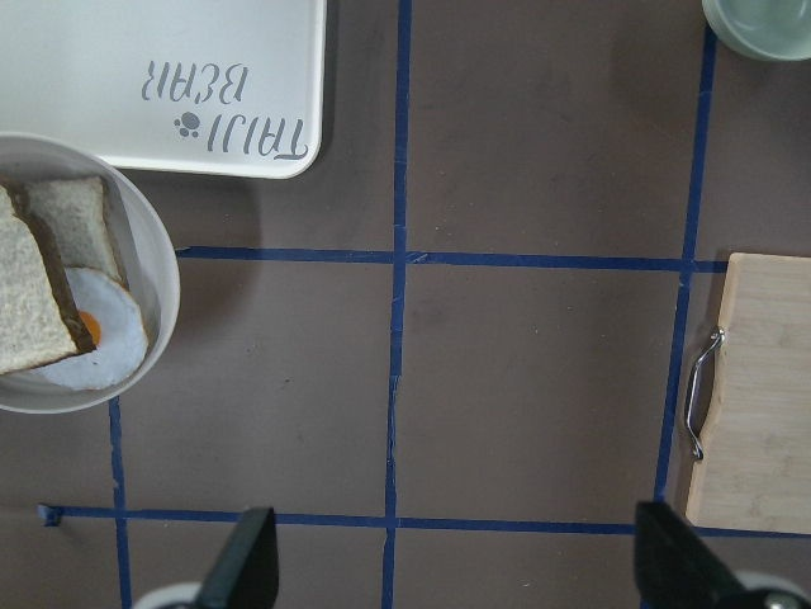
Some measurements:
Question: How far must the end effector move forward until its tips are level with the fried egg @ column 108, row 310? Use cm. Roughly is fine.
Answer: 28 centimetres or so.

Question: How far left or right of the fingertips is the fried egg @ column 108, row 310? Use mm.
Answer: Close to 233 millimetres left.

